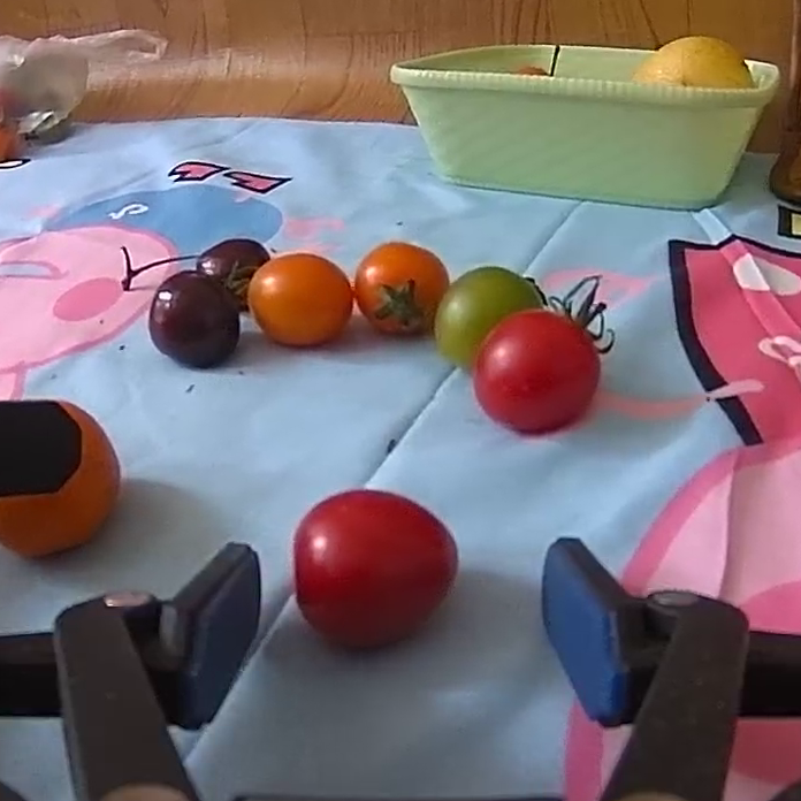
> Okay, so there's the yellow fruit seen at x=689, y=60. Is the red tomato seen at x=375, y=564 farther from the camera than that, or closer?
Closer.
> Measured from the red tomato seen at x=375, y=564, is the ribbed pale green plastic basket seen at x=580, y=132 up or down in the camera frame?
Up.
> Looking at the gripper camera image, is the red tomato seen at x=375, y=564 narrower than 0.6 in? Yes or no?
No.
> to bring the red tomato seen at x=375, y=564 to the ribbed pale green plastic basket seen at x=580, y=132, closer to camera or farther from camera?
Farther.
> With the red tomato seen at x=375, y=564 as the reference, is the yellow fruit seen at x=689, y=60 down or up on screen?
Up.
> The red tomato seen at x=375, y=564 stays where it is. Does the ribbed pale green plastic basket seen at x=580, y=132 need to be moved left or right to reach it?
Left.
